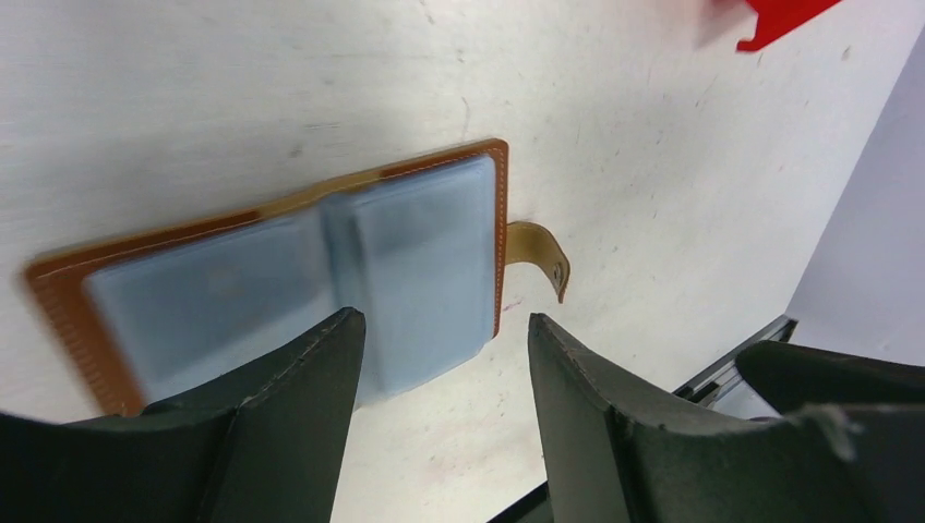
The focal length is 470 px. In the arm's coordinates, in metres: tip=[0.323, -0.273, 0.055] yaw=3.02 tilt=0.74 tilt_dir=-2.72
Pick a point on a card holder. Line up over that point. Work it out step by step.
Card holder: pixel (171, 302)
Going straight down, the gripper lands at: (386, 273)
Error right in the picture ≈ -0.067 m
Error up in the picture ≈ 0.013 m (measured parallel to the ground, though from here the point appears below the landing spot)
Picture right, in the arm's axes = (cos(yaw), sin(yaw)) = (cos(3.02), sin(3.02)) = (-0.993, 0.121)
Picture up, in the arm's axes = (-sin(yaw), cos(yaw)) = (-0.121, -0.993)
Move = error right × picture right + error up × picture up = -0.067 × (-0.993, 0.121) + 0.013 × (-0.121, -0.993) = (0.065, -0.021) m
Goal = tip + move = (0.323, -0.273) + (0.065, -0.021) = (0.388, -0.294) m
Distance to move = √(0.065² + (-0.021)²) = 0.068 m
Lined up to begin with (within 0.02 m)? 0.068 ≥ 0.02, so no
